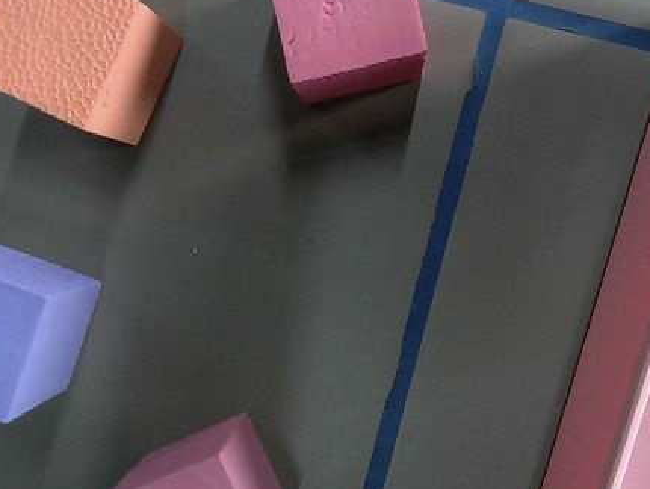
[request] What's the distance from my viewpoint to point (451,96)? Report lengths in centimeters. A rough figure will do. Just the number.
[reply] 35
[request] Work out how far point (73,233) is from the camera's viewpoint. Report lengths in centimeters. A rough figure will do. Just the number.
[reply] 37
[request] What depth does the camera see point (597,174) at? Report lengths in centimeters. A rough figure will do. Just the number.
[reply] 34
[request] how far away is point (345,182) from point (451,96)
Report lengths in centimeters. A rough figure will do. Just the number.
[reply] 7
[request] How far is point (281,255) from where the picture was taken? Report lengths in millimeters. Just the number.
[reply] 359
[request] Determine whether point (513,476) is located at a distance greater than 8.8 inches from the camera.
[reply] Yep.
